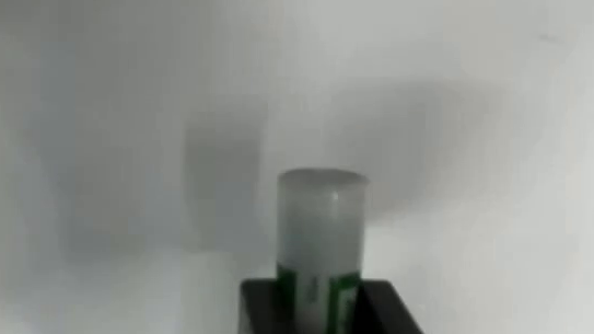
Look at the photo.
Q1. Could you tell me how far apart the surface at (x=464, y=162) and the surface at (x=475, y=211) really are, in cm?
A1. 1.4 cm.

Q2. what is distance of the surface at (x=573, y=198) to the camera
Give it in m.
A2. 0.221 m.

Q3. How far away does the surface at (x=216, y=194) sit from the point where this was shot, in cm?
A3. 20.5 cm.

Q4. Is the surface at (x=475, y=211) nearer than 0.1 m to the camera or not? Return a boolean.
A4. False

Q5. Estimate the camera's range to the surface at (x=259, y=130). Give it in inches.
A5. 7.9 in.

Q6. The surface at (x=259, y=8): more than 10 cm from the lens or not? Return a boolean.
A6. True

